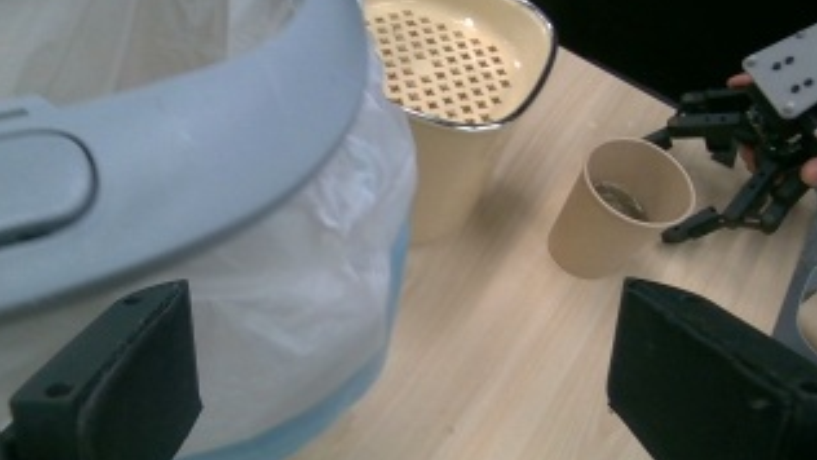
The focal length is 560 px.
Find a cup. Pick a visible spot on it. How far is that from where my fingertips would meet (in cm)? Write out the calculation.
Where the fingertips would meet: pixel (397, 314), depth ≈ 11.4 cm
Cup: pixel (632, 192), depth ≈ 39.9 cm
Ahead = object depth - fingertip depth = 39.9 - 11.4 = 28.5 cm
Right of the fingertips ≈ 19.2 cm
Down from the fingertips ≈ -6.8 cm
Straight-line distance = √(ahead² + right² + down²) = √(28.5² + 19.2² + (-6.8)²) = 35.0 cm
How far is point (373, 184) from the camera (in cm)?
13.6
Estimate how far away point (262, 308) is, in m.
0.127
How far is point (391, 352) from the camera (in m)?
0.362
